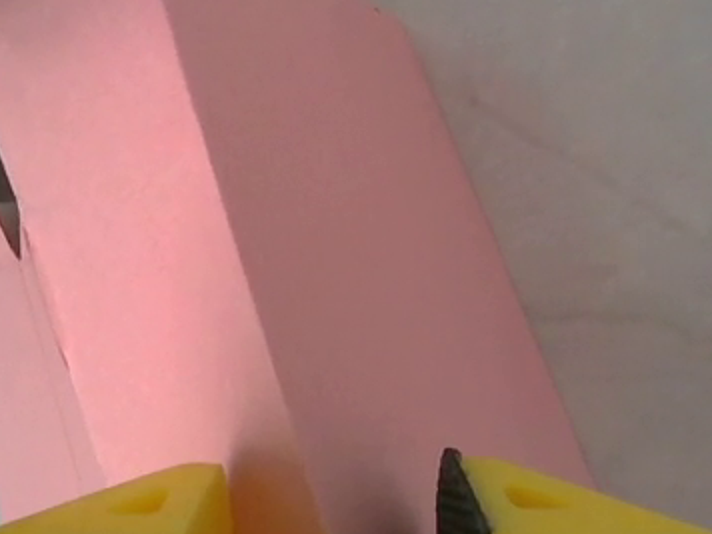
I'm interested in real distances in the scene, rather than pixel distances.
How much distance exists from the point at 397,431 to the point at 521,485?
29 mm

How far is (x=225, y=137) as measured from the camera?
0.325 feet

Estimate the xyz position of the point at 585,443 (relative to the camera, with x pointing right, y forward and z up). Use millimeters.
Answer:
(49, 172, -37)

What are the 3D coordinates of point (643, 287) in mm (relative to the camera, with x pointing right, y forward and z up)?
(59, 165, -4)

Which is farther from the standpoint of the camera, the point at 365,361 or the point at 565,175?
the point at 565,175

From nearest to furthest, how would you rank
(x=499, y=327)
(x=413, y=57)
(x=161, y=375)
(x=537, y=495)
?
1. (x=537, y=495)
2. (x=161, y=375)
3. (x=499, y=327)
4. (x=413, y=57)

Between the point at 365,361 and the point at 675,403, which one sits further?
the point at 675,403

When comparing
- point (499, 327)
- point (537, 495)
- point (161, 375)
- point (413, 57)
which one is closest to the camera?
point (537, 495)

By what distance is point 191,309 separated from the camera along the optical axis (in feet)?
0.322

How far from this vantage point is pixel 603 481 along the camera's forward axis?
6.73 inches

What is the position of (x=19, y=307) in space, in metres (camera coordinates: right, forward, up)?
(-0.107, 0.246, -0.013)

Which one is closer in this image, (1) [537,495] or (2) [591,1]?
(1) [537,495]

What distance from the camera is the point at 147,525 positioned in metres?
0.074

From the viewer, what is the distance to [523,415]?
152 mm

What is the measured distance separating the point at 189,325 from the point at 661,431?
10.9 cm

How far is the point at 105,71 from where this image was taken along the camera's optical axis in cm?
10.1

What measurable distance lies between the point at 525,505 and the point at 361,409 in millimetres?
29

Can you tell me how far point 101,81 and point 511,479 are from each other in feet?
0.231

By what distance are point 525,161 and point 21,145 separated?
10.8 cm

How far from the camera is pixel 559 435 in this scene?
165 mm

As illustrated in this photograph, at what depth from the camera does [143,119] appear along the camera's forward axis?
3.90 inches

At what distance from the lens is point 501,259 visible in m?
0.178

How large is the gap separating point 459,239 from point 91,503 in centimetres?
9.8
